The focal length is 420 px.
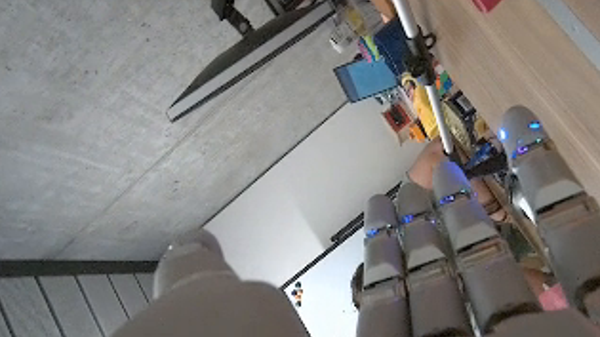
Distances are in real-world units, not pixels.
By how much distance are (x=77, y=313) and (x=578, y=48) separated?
219.8 centimetres

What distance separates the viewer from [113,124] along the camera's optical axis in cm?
159.6

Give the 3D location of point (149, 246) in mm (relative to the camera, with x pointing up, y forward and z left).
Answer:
(-441, 2537, 886)

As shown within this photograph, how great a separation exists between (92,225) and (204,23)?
1.073 metres

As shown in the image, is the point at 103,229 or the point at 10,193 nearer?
the point at 10,193

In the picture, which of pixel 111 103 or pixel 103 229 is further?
pixel 103 229

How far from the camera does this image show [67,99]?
4.604ft

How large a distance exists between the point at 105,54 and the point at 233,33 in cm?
44.4

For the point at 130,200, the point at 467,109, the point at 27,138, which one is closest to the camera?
the point at 467,109

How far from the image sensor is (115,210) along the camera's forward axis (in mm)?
2023

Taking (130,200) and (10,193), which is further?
(130,200)

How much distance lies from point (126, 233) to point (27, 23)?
130.3 centimetres

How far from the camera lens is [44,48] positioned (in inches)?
48.30

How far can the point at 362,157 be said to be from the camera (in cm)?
247.7

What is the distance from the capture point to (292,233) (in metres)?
2.524

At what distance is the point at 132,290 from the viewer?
2391 mm

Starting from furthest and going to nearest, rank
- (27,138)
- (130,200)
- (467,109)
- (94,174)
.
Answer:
(130,200) > (94,174) > (27,138) > (467,109)

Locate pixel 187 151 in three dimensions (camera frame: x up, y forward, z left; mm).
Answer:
(58, 2011, 509)

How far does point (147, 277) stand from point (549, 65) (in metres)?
2.625

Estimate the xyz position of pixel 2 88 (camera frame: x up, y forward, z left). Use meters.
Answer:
(0.187, 1.245, 0.802)

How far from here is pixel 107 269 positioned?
7.651ft

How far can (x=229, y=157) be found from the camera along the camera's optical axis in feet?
7.457

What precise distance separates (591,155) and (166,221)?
7.654ft
